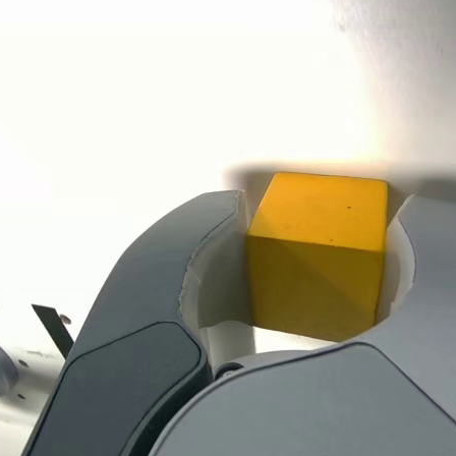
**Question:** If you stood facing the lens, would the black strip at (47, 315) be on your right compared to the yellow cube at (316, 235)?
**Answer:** yes

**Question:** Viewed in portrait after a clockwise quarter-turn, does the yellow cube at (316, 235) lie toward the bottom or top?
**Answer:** bottom

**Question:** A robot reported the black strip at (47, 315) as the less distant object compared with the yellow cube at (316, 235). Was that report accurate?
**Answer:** no

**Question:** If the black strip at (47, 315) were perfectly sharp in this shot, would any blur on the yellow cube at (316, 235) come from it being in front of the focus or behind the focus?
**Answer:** in front of the focus

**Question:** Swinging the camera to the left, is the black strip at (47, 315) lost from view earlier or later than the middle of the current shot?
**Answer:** later

